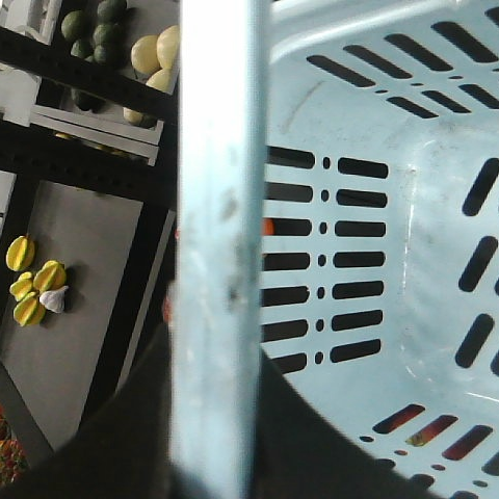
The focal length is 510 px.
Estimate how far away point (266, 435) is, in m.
0.078
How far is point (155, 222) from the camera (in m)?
0.912
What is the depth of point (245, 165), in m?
0.077
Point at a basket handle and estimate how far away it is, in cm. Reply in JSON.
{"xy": [216, 208], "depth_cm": 7.5}
